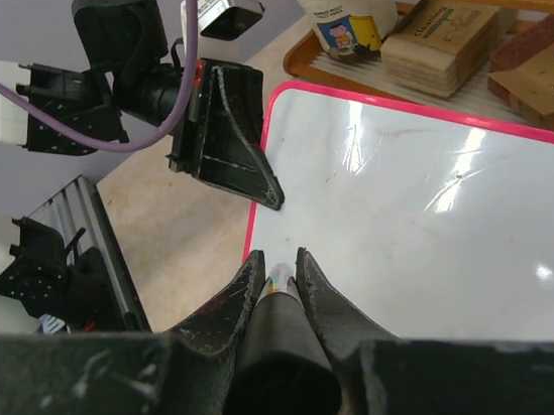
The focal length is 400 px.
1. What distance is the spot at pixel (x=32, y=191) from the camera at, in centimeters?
74.0 cm
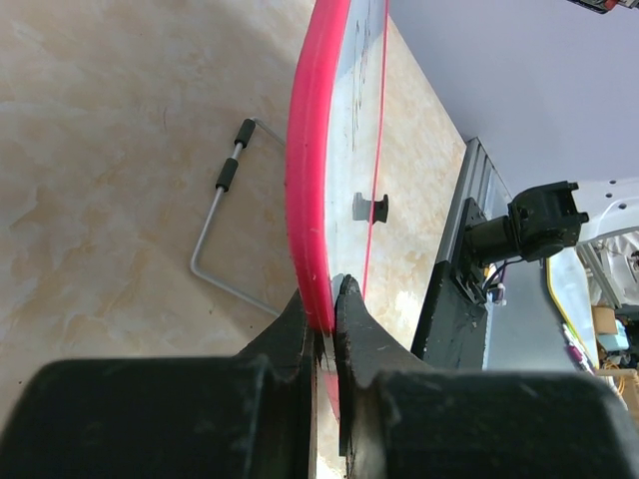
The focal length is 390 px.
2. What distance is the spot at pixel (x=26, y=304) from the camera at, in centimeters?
17.8 cm
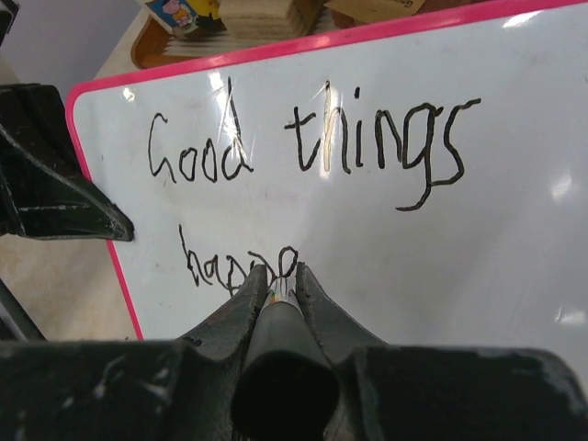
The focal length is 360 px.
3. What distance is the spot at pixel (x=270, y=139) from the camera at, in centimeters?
18.0 cm
